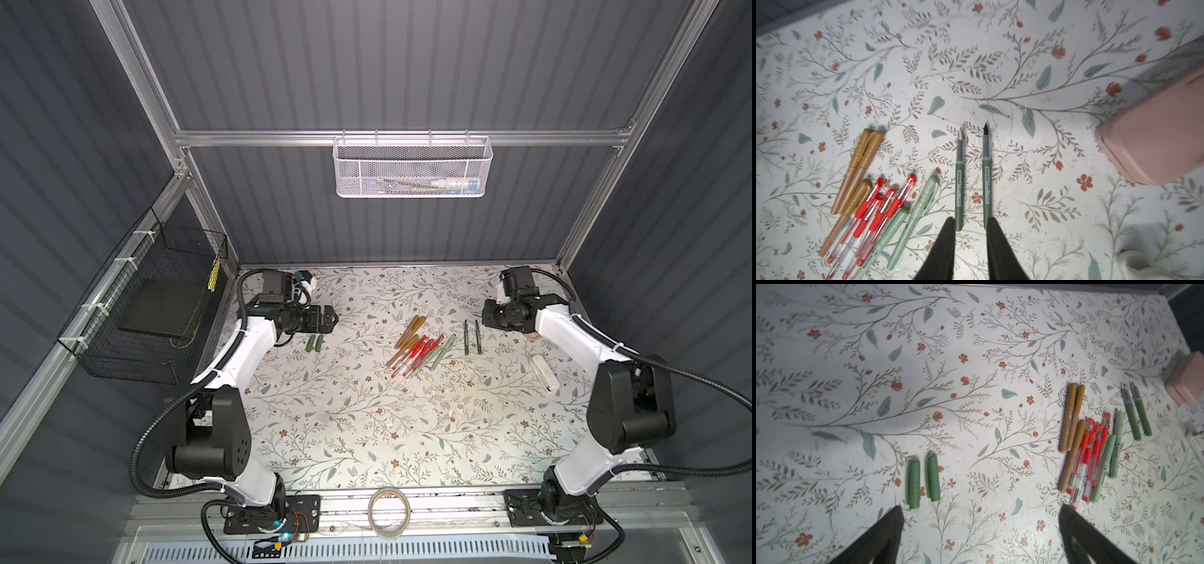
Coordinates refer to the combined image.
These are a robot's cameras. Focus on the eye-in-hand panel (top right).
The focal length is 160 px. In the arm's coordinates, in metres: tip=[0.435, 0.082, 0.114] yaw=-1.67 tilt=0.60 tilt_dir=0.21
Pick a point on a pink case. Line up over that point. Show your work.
Pink case: pixel (1155, 141)
Where the gripper would land: (990, 190)
Error right in the picture: about 0.154 m
Error up in the picture: about 0.055 m
Picture right, in the arm's axes = (cos(yaw), sin(yaw)) = (cos(-1.67), sin(-1.67)) = (-0.099, -0.995)
Picture up, in the arm's axes = (-sin(yaw), cos(yaw)) = (0.995, -0.099)
Move = error right * picture right + error up * picture up = 0.154 * (-0.099, -0.995) + 0.055 * (0.995, -0.099) = (0.039, -0.159) m
Target = tip + move = (0.435, 0.082) + (0.039, -0.159) = (0.474, -0.077) m
Distance to move = sqrt(0.039^2 + (-0.159)^2) = 0.164 m
Lined up to begin with (within 0.02 m)? 0.164 >= 0.02, so no
